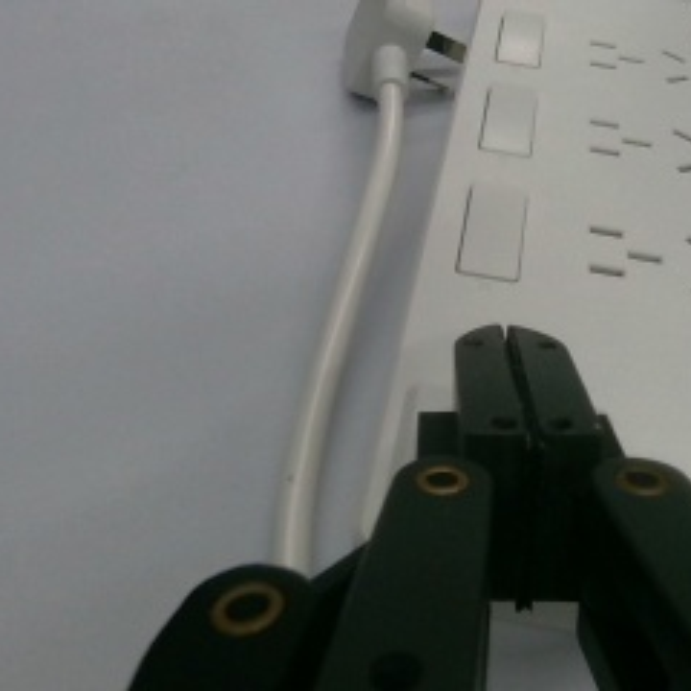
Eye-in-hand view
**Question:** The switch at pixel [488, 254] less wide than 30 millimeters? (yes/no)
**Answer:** yes

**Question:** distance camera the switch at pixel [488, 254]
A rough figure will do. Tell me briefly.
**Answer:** In this image, the depth of the switch at pixel [488, 254] is roughly 140 millimeters.

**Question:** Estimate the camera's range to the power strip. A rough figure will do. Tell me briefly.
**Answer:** Looking through the camera, the power strip is about 146 millimeters away.

